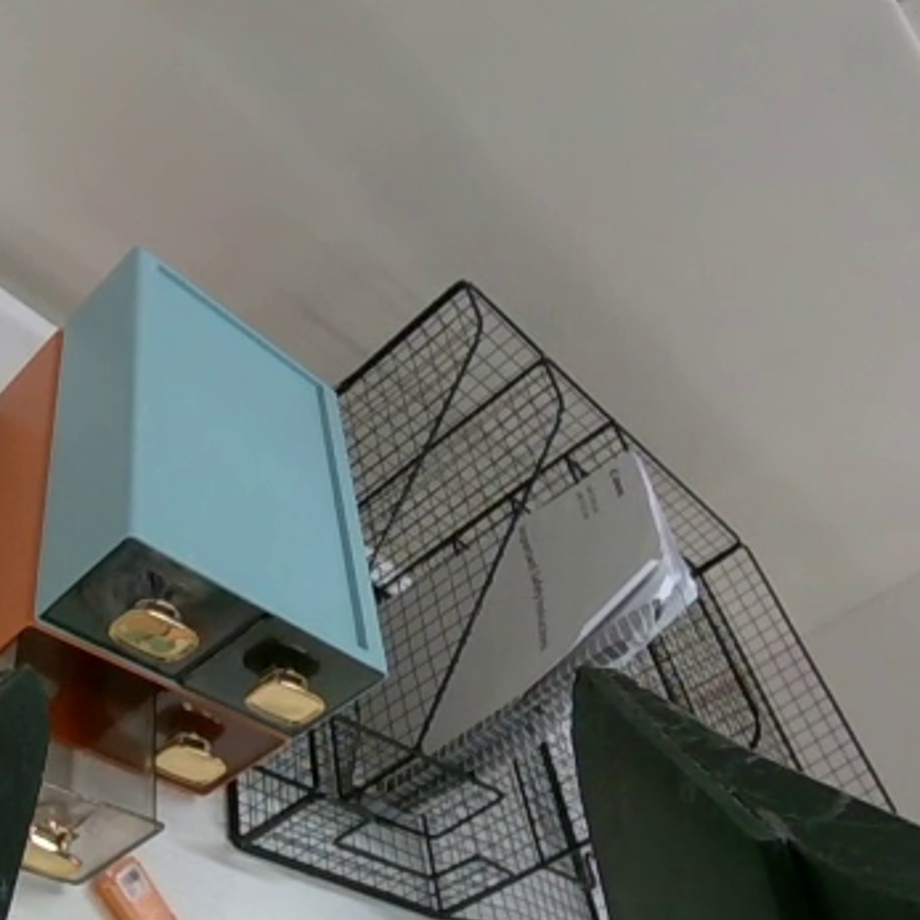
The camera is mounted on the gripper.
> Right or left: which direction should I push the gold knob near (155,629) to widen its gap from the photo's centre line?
Left.
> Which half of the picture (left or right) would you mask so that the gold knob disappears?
Left.
